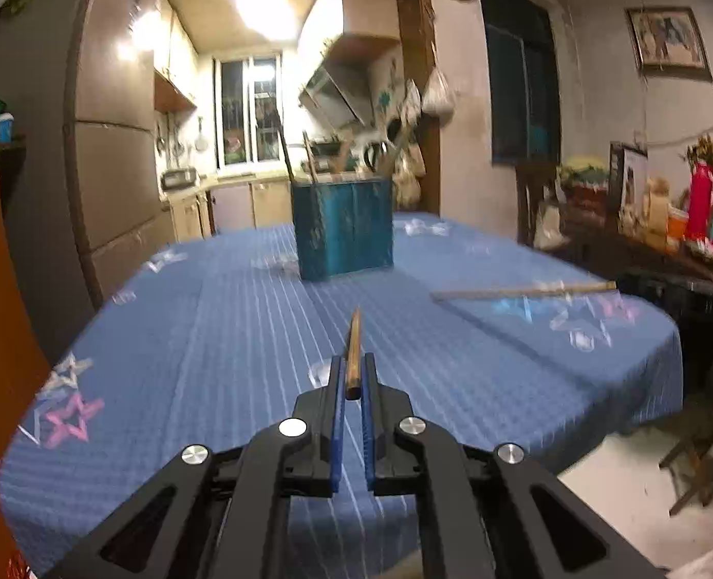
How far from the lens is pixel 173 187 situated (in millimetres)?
2582

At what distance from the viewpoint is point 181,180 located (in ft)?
8.516

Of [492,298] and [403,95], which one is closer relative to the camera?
[492,298]

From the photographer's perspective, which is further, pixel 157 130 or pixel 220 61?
pixel 220 61

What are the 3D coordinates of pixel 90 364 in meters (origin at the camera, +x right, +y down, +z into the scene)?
(-0.294, 0.083, 0.248)

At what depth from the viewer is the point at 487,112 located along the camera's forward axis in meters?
1.452

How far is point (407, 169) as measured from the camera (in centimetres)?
155.2

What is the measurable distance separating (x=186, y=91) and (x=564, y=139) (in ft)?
10.308

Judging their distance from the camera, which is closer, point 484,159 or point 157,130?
point 484,159

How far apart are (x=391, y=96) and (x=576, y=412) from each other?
210.5 cm

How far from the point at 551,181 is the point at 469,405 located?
6.892ft

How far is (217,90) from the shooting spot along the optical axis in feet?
8.998

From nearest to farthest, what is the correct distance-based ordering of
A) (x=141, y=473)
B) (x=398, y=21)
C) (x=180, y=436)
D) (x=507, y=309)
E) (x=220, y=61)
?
(x=141, y=473) → (x=180, y=436) → (x=507, y=309) → (x=398, y=21) → (x=220, y=61)

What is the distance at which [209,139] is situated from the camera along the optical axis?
2.879m

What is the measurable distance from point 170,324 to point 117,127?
0.807 meters

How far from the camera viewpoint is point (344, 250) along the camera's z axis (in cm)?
43.4

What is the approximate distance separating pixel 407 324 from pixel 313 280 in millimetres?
170

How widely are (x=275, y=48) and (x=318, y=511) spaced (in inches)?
152.89

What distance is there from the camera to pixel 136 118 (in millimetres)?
779

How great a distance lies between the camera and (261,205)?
9.463 feet

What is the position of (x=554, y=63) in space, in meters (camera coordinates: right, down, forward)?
(1.490, -1.691, 1.547)

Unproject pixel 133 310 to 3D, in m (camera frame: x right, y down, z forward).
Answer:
(-0.321, 0.029, 0.372)

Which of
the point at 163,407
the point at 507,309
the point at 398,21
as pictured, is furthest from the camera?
the point at 398,21
